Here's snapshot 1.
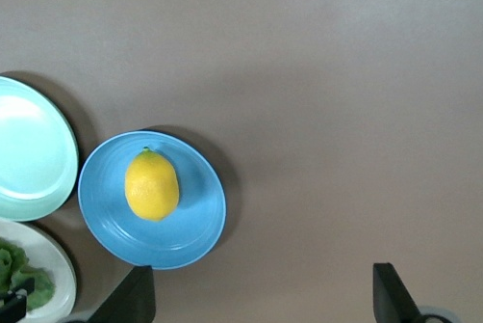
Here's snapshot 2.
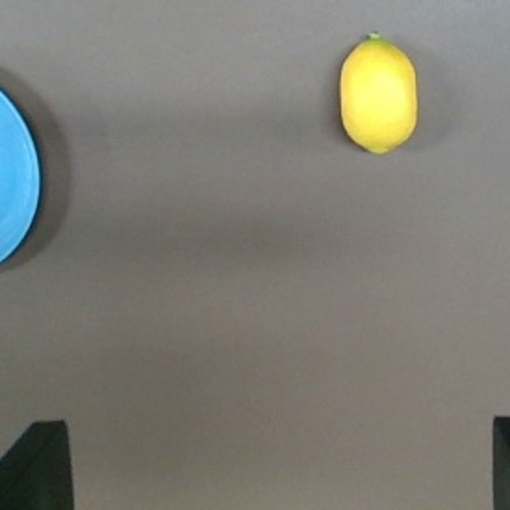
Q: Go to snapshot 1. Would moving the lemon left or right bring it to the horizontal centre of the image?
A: Right
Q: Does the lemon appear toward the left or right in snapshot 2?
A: Right
